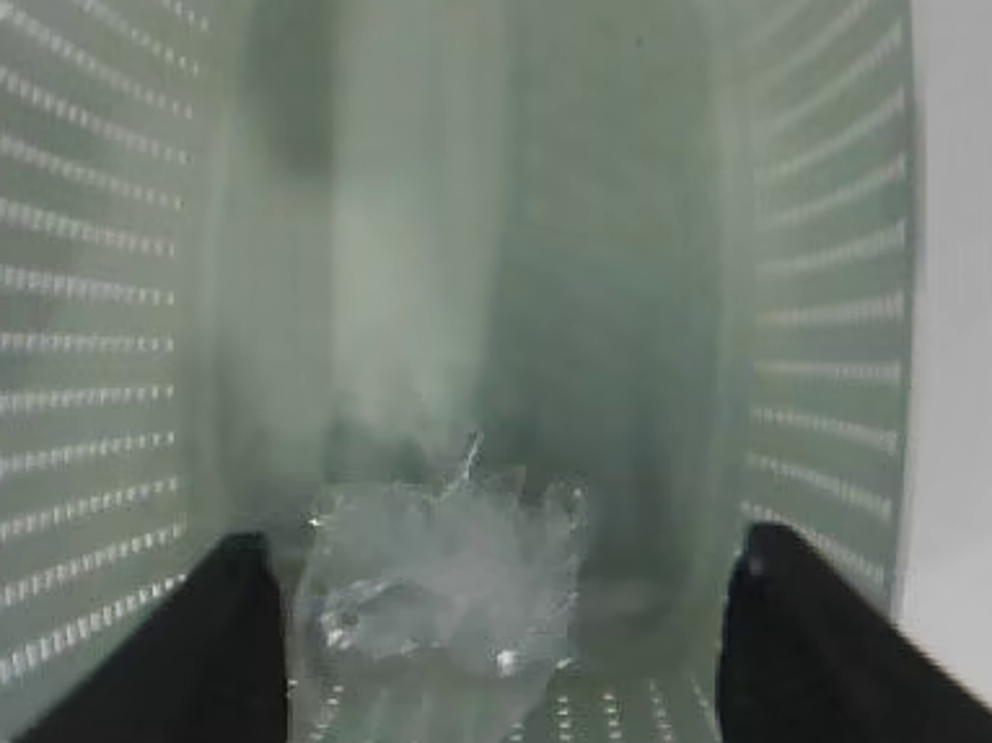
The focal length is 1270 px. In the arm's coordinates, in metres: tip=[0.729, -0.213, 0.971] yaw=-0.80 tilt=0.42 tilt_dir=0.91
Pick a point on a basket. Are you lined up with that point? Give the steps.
Basket: at (94, 322)
Where the gripper would land: (530, 398)
Offset right in the picture ≈ -0.087 m
Offset up in the picture ≈ 0.019 m
Picture right, in the arm's axes = (cos(yaw), sin(yaw)) = (cos(-0.80), sin(-0.80)) = (0.697, -0.717)
Picture up, in the arm's axes = (-sin(yaw), cos(yaw)) = (0.717, 0.697)
Move = offset right × picture right + offset up × picture up = -0.087 × (0.697, -0.717) + 0.019 × (0.717, 0.697) = (-0.047, 0.076) m
Goal = tip + move = (0.729, -0.213) + (-0.047, 0.076) = (0.682, -0.137) m
Distance to move = √((-0.047)² + 0.076²) = 0.089 m
Lined up (within 0.02 m)? 0.089 ≥ 0.02, so no
